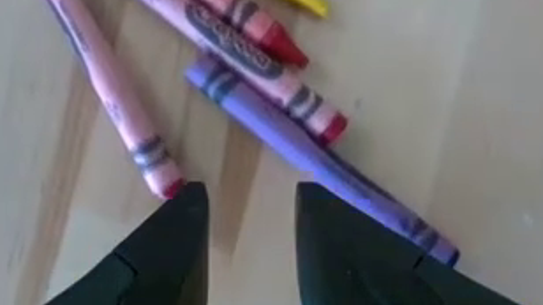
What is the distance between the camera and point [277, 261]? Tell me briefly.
Estimated at 14.7 centimeters.
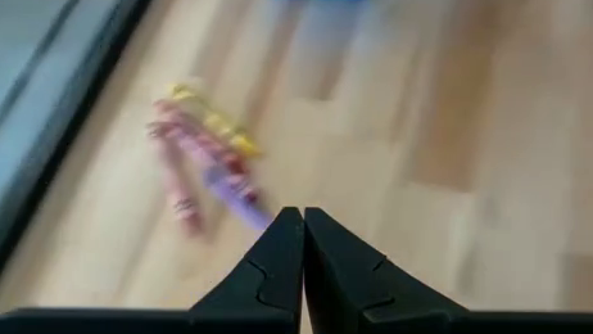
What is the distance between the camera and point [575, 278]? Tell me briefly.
Estimated at 20.9 centimeters.
